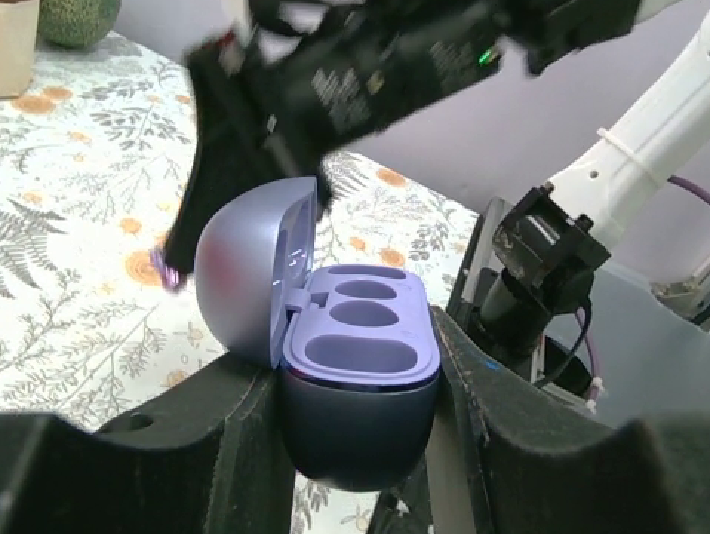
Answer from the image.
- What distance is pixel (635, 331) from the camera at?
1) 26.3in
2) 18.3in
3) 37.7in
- 1
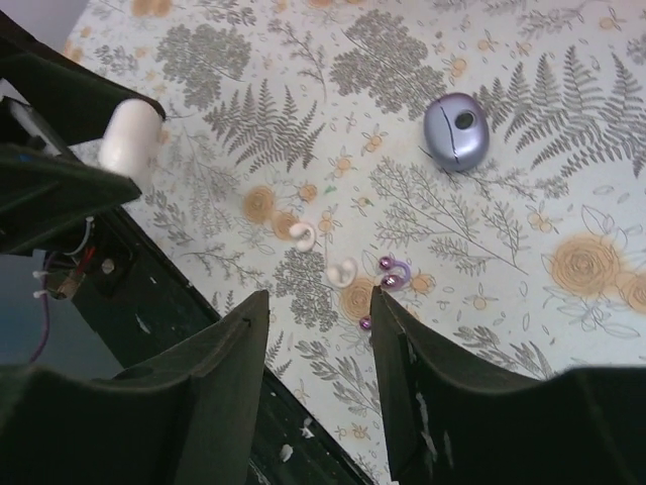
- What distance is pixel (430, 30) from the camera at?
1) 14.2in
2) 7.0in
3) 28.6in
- 1
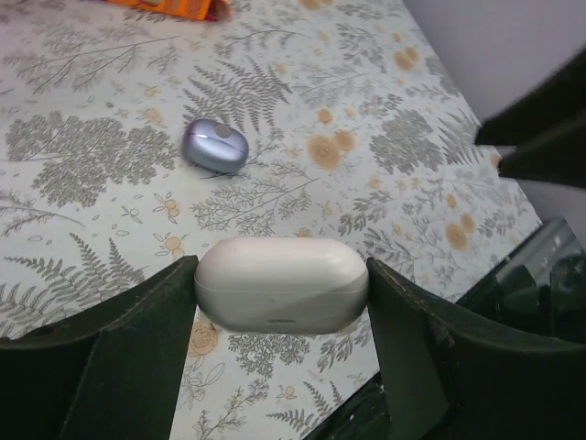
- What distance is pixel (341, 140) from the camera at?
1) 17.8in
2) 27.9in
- 1
